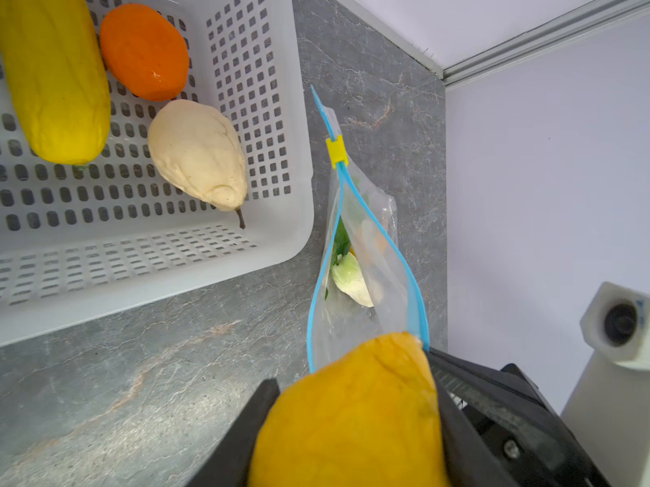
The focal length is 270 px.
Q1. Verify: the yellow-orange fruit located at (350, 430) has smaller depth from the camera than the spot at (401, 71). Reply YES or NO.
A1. YES.

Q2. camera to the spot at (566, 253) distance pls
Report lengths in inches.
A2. 20.0 inches.

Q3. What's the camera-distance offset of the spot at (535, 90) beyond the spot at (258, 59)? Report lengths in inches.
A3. 11.3 inches.

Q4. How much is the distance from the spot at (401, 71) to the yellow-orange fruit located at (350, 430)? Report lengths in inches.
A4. 22.5 inches.

